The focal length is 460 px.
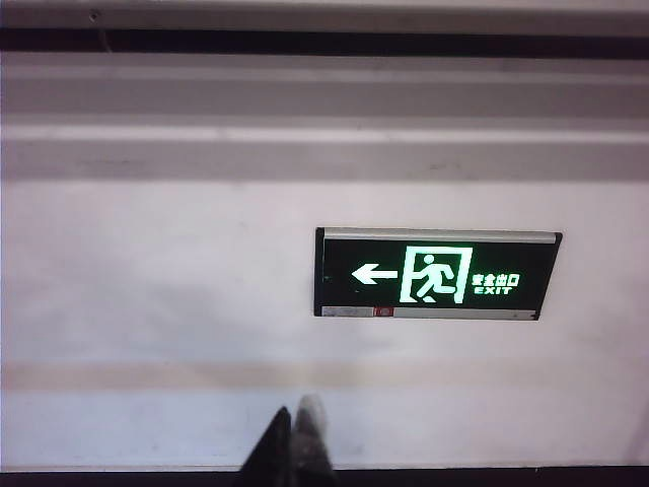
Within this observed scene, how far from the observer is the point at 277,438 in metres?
0.092

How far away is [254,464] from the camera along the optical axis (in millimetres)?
81

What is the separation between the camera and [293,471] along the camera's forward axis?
0.083 metres

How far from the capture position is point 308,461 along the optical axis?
0.084 m

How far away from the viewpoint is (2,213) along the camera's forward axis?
17.96 inches
